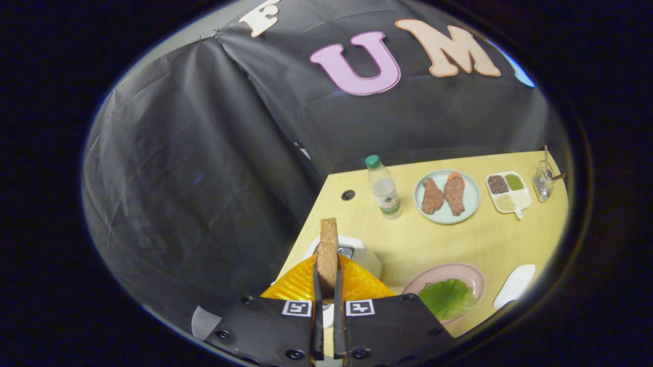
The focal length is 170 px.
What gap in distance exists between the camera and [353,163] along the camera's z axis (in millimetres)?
852

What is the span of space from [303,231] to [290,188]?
0.311 meters

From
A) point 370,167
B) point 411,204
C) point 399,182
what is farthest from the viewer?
point 399,182

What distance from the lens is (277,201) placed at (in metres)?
0.828

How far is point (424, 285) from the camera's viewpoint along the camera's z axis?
0.275 meters

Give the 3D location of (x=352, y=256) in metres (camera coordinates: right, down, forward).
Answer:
(0.037, 0.132, 0.270)

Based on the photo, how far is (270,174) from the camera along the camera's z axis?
772mm

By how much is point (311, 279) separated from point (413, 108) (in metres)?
0.722

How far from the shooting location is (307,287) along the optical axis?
0.084 meters

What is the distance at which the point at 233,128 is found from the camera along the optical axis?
1.987 feet

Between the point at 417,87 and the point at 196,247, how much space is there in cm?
115.2

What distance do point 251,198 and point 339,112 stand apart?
593 millimetres

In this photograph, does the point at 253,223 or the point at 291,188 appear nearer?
the point at 253,223

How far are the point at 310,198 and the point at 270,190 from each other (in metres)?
0.240

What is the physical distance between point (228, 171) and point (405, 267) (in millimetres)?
743

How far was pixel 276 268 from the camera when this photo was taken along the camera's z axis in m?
0.798

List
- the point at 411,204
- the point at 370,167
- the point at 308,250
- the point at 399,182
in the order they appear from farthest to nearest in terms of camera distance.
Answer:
1. the point at 399,182
2. the point at 411,204
3. the point at 370,167
4. the point at 308,250

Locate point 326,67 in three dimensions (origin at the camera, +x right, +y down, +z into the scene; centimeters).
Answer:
(-2.0, -58.6, 51.0)

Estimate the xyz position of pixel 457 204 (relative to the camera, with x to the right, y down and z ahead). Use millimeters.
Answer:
(362, 45, 378)

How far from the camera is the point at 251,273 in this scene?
67.8 cm

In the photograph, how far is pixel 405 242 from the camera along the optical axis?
1.334 feet

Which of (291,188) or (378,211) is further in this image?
(291,188)
